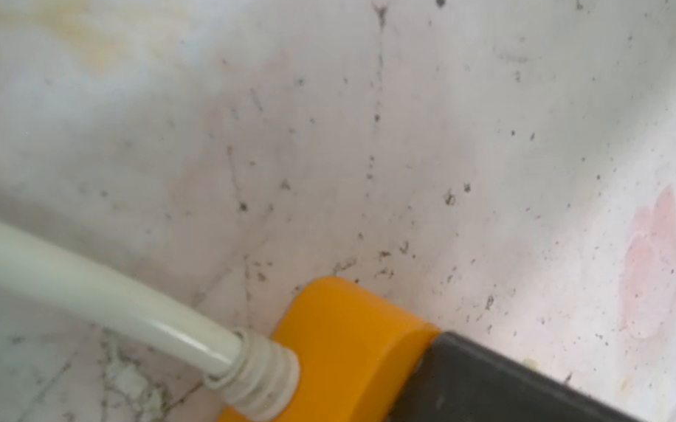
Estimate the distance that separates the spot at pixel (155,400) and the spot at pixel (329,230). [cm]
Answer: 4.4 centimetres
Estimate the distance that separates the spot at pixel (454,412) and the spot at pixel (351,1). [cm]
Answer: 7.5 centimetres
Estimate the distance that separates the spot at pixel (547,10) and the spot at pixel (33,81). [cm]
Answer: 11.6 centimetres
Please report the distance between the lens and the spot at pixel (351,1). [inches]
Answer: 4.0 inches
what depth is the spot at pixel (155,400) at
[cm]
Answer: 9.3 centimetres
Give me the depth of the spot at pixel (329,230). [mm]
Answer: 107 millimetres
